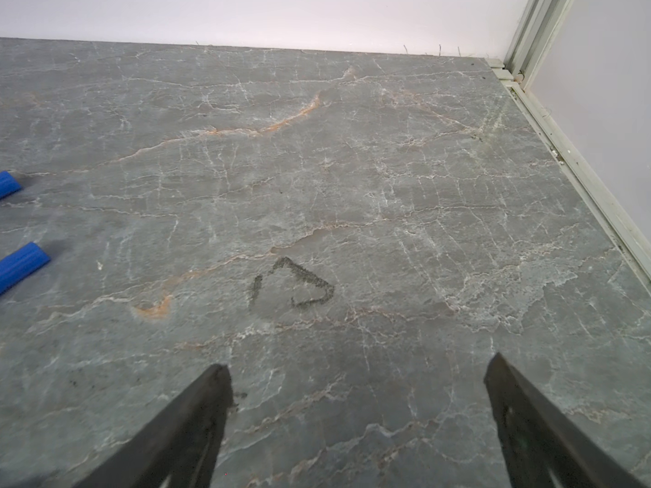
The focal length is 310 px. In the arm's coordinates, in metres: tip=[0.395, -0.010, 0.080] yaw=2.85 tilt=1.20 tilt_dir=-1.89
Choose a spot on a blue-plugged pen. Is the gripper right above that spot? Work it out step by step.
Blue-plugged pen: at (24, 263)
Going straight down, the gripper lands at: (349, 422)
Offset right in the image ≈ -0.181 m
Offset up in the image ≈ 0.069 m
Image right, in the arm's axes = (cos(yaw), sin(yaw)) = (cos(2.85), sin(2.85)) = (-0.958, 0.287)
Image up, in the arm's axes = (-sin(yaw), cos(yaw)) = (-0.287, -0.958)
Move = offset right × image right + offset up × image up = -0.181 × (-0.958, 0.287) + 0.069 × (-0.287, -0.958) = (0.154, -0.118) m
Target = tip + move = (0.395, -0.010) + (0.154, -0.118) = (0.549, -0.128) m
Distance to move = √(0.154² + (-0.118)²) = 0.194 m
Lined up (within 0.02 m)? 0.194 ≥ 0.02, so no
